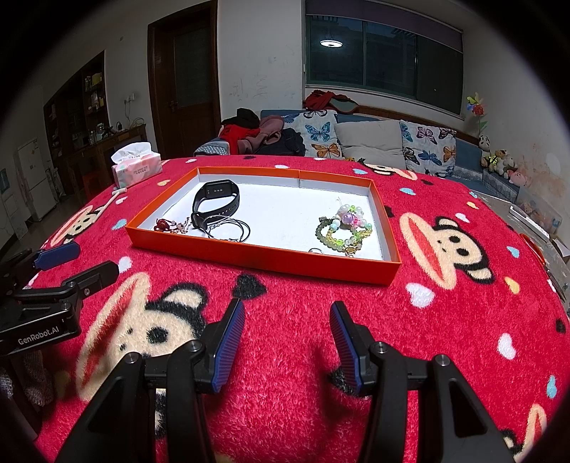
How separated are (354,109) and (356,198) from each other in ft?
5.947

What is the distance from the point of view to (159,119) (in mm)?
1834

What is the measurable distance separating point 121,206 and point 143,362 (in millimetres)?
389

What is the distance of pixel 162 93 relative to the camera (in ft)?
5.593

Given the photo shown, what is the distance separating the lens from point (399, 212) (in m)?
0.293

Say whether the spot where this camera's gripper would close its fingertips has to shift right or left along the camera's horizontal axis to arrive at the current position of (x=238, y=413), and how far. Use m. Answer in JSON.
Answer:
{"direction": "left", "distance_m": 0.030}

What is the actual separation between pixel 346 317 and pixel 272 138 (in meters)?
1.582

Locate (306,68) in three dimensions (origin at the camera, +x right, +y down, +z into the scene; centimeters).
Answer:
(23.2, -201.9, 187.7)

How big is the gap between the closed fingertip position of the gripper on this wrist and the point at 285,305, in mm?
48

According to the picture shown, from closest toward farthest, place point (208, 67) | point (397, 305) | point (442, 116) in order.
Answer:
point (397, 305) < point (208, 67) < point (442, 116)

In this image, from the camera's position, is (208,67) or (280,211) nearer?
(280,211)

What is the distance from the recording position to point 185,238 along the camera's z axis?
0.643 feet

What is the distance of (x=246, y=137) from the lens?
1369mm

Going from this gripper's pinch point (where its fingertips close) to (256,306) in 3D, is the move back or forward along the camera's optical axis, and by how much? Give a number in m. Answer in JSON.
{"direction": "forward", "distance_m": 0.044}

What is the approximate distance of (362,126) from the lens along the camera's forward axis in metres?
1.497

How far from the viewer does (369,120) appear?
61.37 inches

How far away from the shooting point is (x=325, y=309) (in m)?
0.173

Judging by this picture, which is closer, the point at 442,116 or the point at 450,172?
the point at 450,172

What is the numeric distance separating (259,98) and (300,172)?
6.146 ft

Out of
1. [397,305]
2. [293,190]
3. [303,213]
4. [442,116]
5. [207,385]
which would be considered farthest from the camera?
[442,116]

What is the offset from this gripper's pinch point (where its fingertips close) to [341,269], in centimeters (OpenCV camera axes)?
(4.8, -1.6, 5.6)

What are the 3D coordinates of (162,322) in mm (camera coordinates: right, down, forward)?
(-102, 63, 153)

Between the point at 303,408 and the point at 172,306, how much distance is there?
0.437 ft

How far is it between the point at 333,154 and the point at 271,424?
1696mm

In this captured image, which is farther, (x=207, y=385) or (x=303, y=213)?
(x=303, y=213)

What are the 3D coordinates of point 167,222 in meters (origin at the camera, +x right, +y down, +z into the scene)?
(-0.159, -0.032, 0.264)

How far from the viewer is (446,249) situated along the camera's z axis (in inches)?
8.99
